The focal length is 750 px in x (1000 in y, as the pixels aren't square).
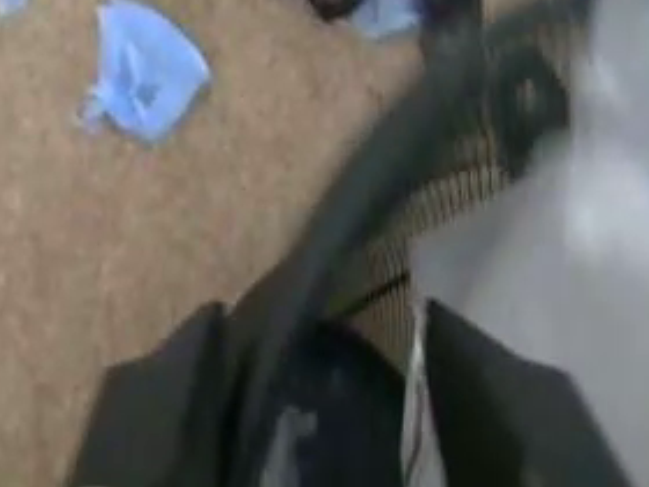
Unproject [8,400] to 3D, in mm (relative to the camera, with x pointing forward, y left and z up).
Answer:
(375, 163, -60)

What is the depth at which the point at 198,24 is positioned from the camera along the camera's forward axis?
453mm

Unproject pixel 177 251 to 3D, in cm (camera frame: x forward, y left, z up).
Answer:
(42.3, 8.2, -0.4)

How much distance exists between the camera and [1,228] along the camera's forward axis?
15.29 inches

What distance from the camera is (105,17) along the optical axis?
428 mm

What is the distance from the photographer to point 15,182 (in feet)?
1.298

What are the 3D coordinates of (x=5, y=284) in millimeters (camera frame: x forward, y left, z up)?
(384, 166, -16)

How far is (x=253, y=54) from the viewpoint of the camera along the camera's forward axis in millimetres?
464

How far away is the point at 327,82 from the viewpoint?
1.582 ft

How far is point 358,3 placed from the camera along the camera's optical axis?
0.493 m

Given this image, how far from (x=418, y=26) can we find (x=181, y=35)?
0.158 metres

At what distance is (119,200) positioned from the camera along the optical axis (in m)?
0.415

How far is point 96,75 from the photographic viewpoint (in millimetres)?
422
